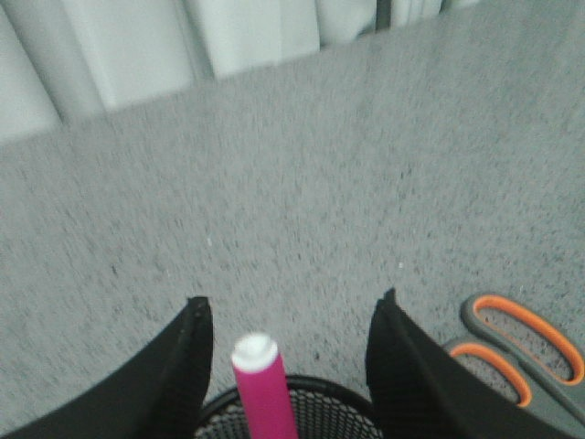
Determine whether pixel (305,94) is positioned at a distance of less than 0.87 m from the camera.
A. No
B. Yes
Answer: B
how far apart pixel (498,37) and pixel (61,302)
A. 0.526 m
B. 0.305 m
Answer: A
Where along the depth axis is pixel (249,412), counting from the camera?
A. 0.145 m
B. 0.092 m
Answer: A
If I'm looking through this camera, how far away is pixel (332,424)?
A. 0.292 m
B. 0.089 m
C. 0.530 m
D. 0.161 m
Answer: D
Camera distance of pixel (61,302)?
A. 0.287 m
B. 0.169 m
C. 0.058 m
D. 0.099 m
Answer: A
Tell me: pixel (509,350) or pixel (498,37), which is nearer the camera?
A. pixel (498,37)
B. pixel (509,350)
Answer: B
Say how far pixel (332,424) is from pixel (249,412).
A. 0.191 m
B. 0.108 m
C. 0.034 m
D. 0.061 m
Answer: C
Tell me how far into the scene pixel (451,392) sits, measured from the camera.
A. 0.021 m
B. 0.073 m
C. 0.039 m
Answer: B
